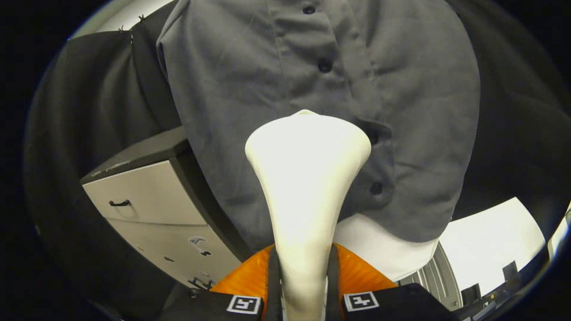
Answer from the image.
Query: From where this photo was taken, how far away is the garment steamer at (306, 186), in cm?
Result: 12.7 cm
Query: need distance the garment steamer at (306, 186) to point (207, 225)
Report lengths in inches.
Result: 10.1 in
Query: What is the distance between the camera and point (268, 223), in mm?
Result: 247 mm
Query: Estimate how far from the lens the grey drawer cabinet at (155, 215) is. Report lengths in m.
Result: 0.305 m
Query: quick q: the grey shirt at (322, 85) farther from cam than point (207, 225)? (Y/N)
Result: N
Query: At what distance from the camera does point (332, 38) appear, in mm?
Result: 175 mm
